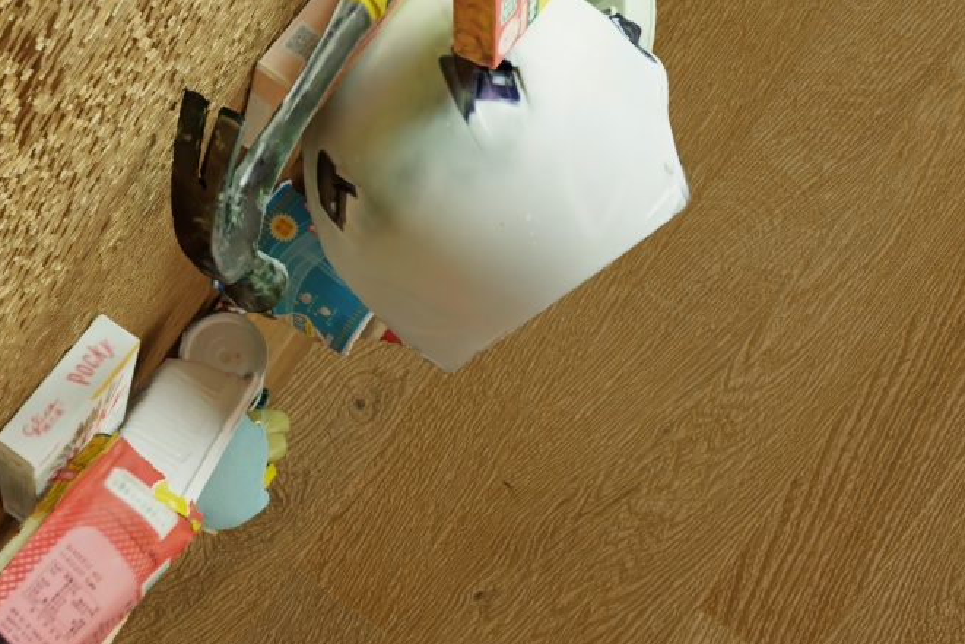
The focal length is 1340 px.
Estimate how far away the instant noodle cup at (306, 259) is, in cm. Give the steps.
Opposite edges: (267, 202), (351, 349)
Real size ≈ 12.3 cm
Apparent size = √((351 − 267)² + (349 − 202)²) = 169 px
Distance = focal length × real size ÷ apparent size = 1340 × 12.3 ÷ 169 = 97.5 cm
